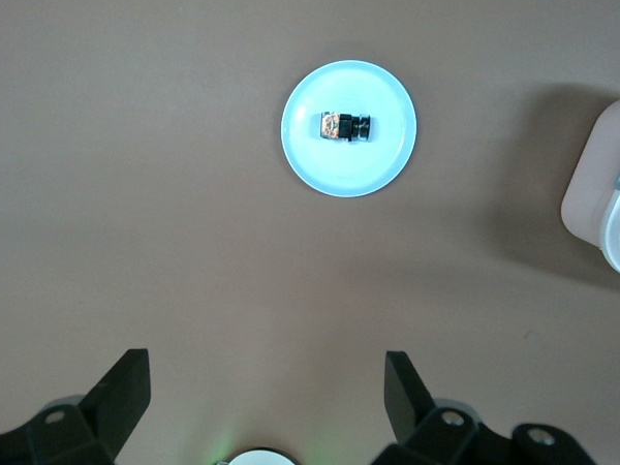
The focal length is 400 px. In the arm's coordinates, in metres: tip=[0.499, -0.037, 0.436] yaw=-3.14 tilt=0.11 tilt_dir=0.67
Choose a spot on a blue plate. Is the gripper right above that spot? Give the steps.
Blue plate: pixel (341, 167)
Where the gripper would land: (312, 216)
Error right in the picture ≈ 0.043 m
Error up in the picture ≈ 0.071 m
Picture right, in the arm's axes = (cos(yaw), sin(yaw)) = (cos(-3.14), sin(-3.14)) = (-1.000, -0.002)
Picture up, in the arm's axes = (-sin(yaw), cos(yaw)) = (0.002, -1.000)
Move = error right × picture right + error up × picture up = 0.043 × (-1.000, -0.002) + 0.071 × (0.002, -1.000) = (-0.043, -0.071) m
New position = tip + move = (0.499, -0.037) + (-0.043, -0.071) = (0.456, -0.108) m
Length of the move = √((-0.043)² + (-0.071)²) = 0.083 m
Lined up (within 0.02 m)? 0.083 ≥ 0.02, so no
